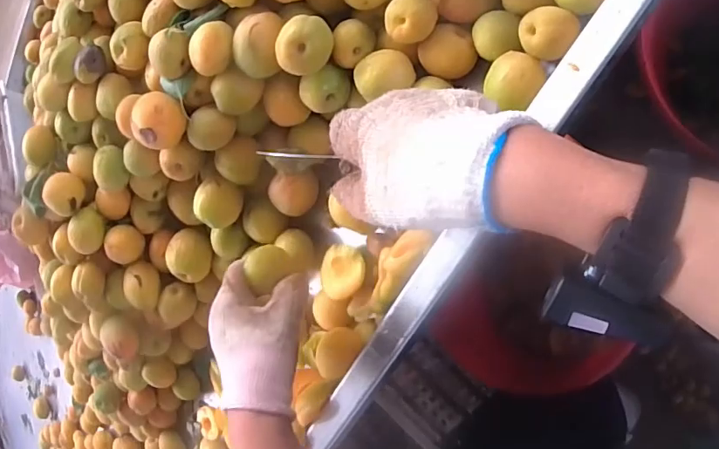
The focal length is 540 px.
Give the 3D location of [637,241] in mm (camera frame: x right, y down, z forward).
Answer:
(120, 8, 212)

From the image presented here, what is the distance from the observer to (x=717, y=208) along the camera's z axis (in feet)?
0.658

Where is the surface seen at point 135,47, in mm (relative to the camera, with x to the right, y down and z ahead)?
(-213, -154, 448)

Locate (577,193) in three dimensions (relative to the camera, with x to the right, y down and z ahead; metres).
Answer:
(0.094, -0.013, 0.221)

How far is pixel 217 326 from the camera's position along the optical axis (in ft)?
1.261

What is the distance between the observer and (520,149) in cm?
23.7

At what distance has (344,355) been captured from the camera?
1.507ft

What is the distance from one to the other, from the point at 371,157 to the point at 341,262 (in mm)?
197

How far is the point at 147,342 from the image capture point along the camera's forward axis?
0.583 meters

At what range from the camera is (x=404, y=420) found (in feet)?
2.047

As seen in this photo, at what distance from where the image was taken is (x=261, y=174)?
1.590ft

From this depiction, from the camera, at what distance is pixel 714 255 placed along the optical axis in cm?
19.8

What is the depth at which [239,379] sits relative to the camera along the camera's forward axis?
35.2 cm
